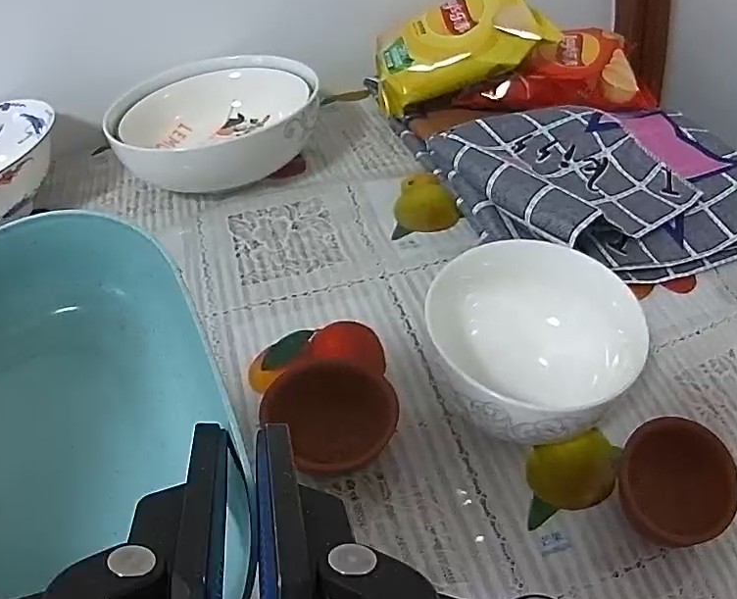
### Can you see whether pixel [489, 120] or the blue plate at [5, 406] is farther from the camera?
pixel [489, 120]

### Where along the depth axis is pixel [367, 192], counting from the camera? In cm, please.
47.9

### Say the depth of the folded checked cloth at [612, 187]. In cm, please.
44.1

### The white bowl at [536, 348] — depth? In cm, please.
34.4

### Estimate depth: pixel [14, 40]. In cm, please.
48.6

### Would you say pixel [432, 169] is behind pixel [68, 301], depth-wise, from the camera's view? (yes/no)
Yes.

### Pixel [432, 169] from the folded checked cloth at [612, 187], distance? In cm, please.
15.0

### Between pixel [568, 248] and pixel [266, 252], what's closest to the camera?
pixel [568, 248]

